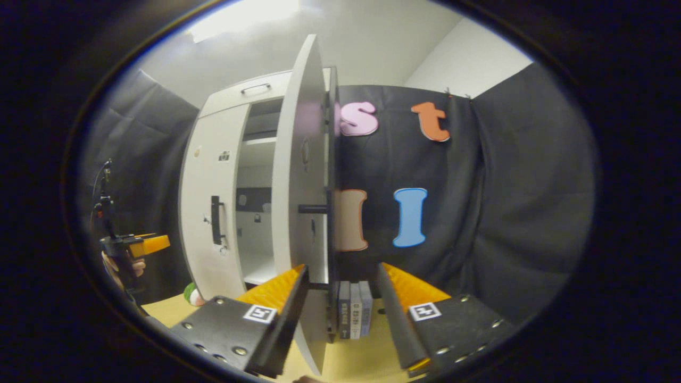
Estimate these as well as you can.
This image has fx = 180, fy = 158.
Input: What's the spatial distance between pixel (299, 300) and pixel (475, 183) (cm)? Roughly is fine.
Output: 91 centimeters
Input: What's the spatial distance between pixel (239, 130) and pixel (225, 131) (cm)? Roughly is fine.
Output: 5 centimeters
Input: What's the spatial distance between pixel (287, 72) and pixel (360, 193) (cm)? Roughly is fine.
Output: 66 centimeters
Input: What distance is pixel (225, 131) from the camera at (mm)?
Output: 405 millimeters
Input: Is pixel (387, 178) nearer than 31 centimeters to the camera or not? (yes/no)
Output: no
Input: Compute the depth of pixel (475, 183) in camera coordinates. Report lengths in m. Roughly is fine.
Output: 0.66 meters
